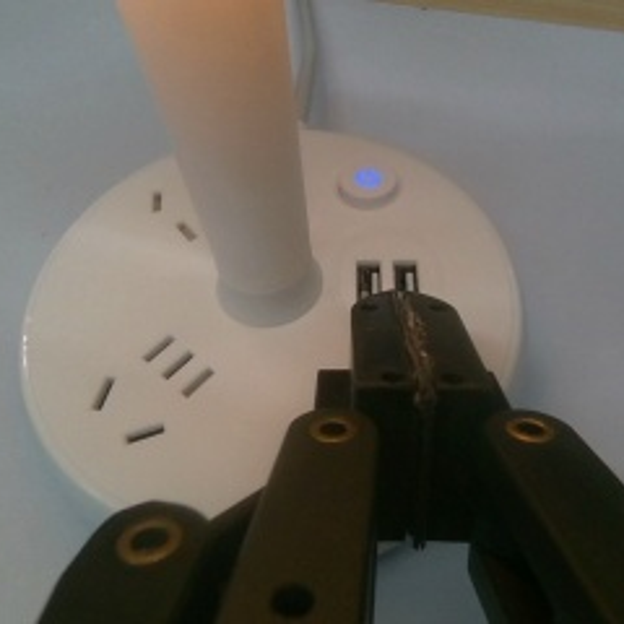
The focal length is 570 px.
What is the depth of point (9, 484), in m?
0.135
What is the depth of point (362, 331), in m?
0.091
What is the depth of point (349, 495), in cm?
6.1
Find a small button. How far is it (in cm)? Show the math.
Position in the image: (367, 183)
Edge pixels: (339, 185), (399, 185)
Apparent span = 399 − 339 = 60 px
True span ≈ 1.6 cm
Distance = focal length × true span ÷ apparent span = 570 × 1.6 ÷ 60 = 15.2 cm
